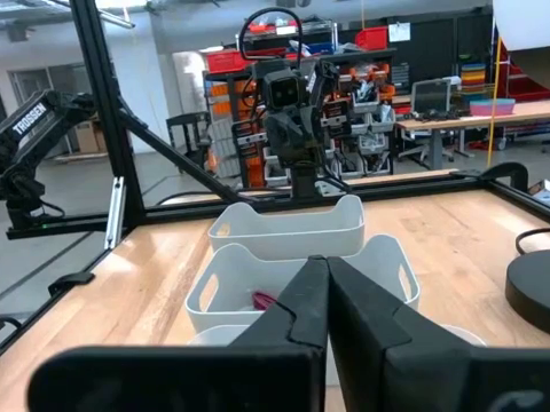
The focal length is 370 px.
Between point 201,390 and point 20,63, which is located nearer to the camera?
point 201,390

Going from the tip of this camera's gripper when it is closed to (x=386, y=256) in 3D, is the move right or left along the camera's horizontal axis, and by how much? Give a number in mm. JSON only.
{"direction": "right", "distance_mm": 104}

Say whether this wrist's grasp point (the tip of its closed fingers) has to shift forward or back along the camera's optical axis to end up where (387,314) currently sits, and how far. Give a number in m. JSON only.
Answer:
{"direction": "back", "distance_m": 0.041}

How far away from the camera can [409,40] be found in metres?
4.137

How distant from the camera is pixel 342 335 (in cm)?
8.2

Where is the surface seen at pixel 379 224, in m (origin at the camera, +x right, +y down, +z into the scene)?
(0.181, 0.033, 0.630)

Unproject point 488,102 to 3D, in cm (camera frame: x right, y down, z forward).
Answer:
(136.0, -66.0, 228.6)

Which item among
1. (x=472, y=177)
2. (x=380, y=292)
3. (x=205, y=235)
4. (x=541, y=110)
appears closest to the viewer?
(x=380, y=292)

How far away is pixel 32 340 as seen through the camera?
0.429 metres

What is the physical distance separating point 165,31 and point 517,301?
529.1cm

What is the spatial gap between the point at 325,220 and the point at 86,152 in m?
5.279

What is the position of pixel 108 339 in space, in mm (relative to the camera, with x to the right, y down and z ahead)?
(-185, 149, 414)

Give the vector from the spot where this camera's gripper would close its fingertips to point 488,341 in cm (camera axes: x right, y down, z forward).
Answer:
(18.4, 10.7, 22.4)

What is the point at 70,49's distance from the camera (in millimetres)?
4777

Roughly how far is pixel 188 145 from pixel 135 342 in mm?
3615

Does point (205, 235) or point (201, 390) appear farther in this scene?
point (205, 235)

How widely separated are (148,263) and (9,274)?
278.9 cm

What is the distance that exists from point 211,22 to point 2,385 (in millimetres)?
5108

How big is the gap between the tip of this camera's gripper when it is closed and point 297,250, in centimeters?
33.5

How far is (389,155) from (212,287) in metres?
2.038

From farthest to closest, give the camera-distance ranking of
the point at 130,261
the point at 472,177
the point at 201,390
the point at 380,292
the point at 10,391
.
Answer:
the point at 472,177, the point at 130,261, the point at 10,391, the point at 380,292, the point at 201,390

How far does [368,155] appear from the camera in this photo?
7.587 ft

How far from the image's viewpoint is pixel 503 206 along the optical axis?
2.081 ft

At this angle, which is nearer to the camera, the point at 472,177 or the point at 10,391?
the point at 10,391

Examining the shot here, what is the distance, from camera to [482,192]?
28.04 inches

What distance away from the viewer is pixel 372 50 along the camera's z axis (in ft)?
7.107

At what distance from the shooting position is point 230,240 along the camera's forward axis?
1.451ft
